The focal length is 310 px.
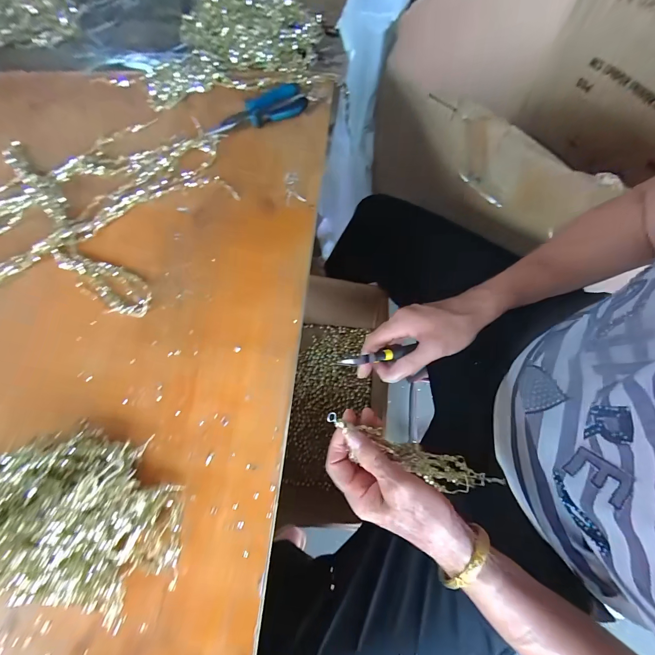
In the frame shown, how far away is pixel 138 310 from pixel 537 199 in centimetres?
60.3

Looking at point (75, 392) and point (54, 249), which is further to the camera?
point (54, 249)

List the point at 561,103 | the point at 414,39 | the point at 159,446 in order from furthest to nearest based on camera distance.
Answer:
the point at 561,103 > the point at 414,39 > the point at 159,446

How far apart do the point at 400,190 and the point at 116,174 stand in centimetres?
64.6

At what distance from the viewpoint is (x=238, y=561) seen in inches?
11.29

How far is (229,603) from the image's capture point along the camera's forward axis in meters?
0.278

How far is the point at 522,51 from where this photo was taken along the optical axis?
869mm

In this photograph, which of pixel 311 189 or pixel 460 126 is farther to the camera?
pixel 460 126

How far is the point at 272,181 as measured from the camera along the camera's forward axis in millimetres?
426

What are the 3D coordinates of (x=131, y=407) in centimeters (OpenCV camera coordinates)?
(-21.5, 8.8, 33.9)

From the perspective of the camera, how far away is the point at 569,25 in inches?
28.23

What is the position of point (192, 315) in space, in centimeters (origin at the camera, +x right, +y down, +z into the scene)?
(-16.0, -1.5, 36.7)

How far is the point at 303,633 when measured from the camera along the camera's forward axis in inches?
14.44

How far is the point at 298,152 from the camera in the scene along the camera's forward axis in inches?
17.05

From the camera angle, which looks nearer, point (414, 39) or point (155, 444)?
point (155, 444)

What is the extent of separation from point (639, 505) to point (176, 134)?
25.61 inches

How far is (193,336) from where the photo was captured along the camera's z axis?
0.361 m

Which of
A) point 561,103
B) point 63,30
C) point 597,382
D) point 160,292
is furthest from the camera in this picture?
point 561,103

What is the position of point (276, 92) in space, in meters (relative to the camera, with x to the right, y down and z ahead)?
(-0.075, -0.349, 0.458)

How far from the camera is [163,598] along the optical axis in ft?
0.917

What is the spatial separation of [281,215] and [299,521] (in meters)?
0.525

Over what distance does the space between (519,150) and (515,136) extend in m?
0.021

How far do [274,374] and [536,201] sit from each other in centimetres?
49.1
